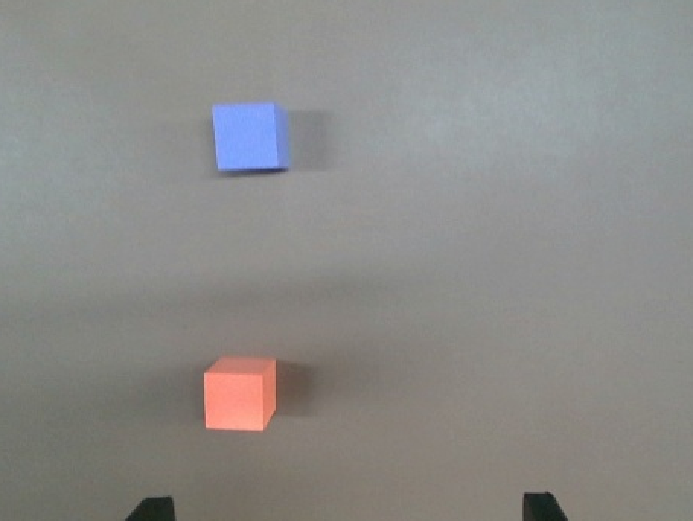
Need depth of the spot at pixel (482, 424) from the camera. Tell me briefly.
Estimated at 64.7 cm.
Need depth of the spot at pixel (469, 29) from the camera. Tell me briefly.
Estimated at 59.7 cm.
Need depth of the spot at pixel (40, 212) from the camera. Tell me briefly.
Estimated at 66.5 cm.
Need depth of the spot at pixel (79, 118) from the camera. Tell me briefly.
Estimated at 64.8 cm.
